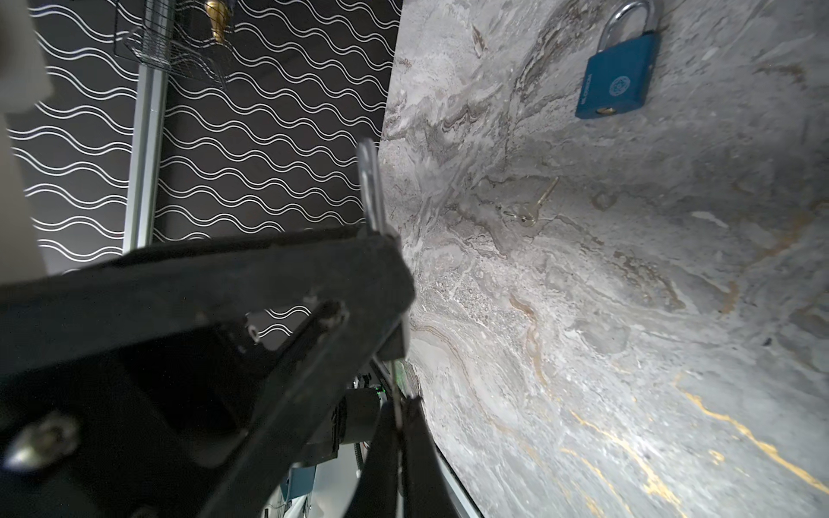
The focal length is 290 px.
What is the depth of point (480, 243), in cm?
28.3
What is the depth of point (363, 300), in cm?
6.0
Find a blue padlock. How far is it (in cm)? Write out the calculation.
Position in the image: (620, 67)
Endpoints: (596, 53), (653, 67)
Size in the image = sqrt((653 - 596)^2 + (67 - 53)^2) = 59 px
True size: about 3.3 cm
Distance = focal length * true size / size in the image = 290 * 3.3 / 59 = 16.2 cm
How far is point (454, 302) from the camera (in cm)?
30.7
